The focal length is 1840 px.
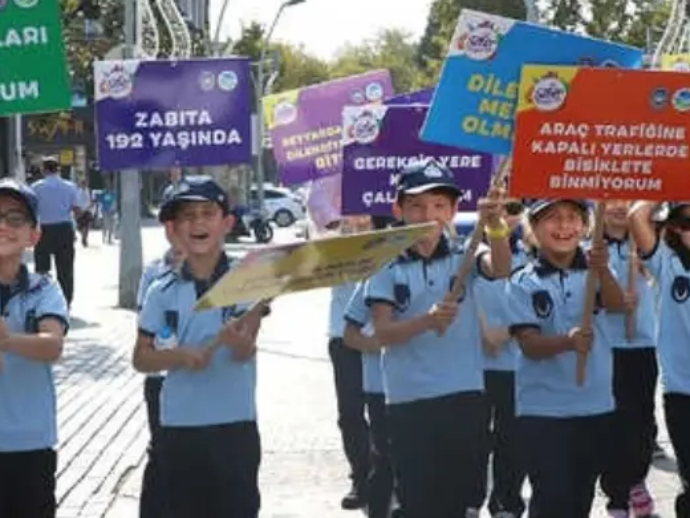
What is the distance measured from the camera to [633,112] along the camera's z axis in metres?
7.23

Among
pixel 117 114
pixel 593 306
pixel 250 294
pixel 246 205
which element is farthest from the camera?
pixel 246 205

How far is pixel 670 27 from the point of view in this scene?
3646 centimetres

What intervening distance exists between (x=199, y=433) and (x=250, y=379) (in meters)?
0.27

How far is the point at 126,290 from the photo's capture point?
2535 centimetres

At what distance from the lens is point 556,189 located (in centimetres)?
718

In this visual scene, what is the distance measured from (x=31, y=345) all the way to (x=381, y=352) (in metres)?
2.03

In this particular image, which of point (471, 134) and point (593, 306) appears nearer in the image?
point (593, 306)

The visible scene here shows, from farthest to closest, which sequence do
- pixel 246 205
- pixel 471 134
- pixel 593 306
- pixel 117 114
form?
1. pixel 246 205
2. pixel 117 114
3. pixel 471 134
4. pixel 593 306

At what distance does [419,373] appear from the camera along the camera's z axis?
22.9 ft

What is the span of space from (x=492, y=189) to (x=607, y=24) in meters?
70.8

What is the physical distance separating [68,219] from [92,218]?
40727mm

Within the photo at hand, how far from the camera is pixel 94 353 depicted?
18242mm

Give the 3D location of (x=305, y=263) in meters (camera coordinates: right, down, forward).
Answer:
(-0.13, 0.01, 5.91)

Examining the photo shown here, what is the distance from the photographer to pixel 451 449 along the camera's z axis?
696cm

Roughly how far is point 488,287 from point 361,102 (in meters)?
3.71

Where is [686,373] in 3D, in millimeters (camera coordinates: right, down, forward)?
(1359, 456, 7362)

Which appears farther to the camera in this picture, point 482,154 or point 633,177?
point 482,154

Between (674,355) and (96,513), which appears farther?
(96,513)

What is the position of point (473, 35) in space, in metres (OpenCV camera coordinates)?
(0.60, -1.05, 8.67)

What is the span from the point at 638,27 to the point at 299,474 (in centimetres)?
6829

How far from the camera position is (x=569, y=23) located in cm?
7614

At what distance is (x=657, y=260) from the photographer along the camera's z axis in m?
7.78
